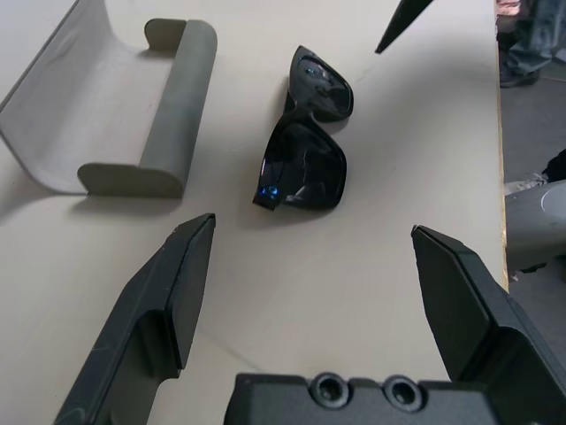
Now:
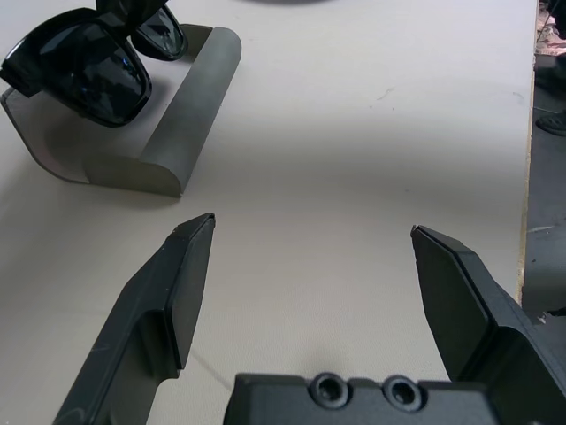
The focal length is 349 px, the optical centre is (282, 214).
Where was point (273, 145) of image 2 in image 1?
[263, 138]
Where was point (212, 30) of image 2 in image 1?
[186, 24]
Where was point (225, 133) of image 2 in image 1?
[215, 128]
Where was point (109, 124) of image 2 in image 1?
moved
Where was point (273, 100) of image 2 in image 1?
[256, 91]
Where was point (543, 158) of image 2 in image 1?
[504, 118]
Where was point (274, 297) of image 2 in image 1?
[285, 285]
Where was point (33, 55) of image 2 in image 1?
moved
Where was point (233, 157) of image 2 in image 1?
[225, 153]
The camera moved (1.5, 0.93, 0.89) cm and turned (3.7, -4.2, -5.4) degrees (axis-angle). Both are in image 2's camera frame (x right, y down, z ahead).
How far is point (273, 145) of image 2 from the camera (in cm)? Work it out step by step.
Match in image 1: (263, 138)
Lens distortion: small
Without the rotation = (263, 138) rotated by (-3.7, 4.2, 5.4) degrees = (295, 161)
Shift in x = 295 - 273 = 22 px
Pixels from centre = 295 - 282 = 13 px
Depth = (focal length × move right - pixels from centre × move ahead) / shift = (349 × 1.5 - 13 × 0.89) / 22 = (523.5 - 11.57) / 22 = 511.93 / 22 = 23.3 cm
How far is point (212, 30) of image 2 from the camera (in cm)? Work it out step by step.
Match in image 1: (186, 24)
Lens distortion: small
Without the rotation = (186, 24) rotated by (-3.7, 4.2, 5.4) degrees = (232, 48)
Shift in x = 232 - 212 = 20 px
Pixels from centre = 232 - 282 = -50 px
Depth = (focal length × move right - pixels from centre × move ahead) / shift = (349 × 1.5 - (-50) × 0.89) / 20 = (523.5 - (-44.5)) / 20 = 568 / 20 = 28.4 cm
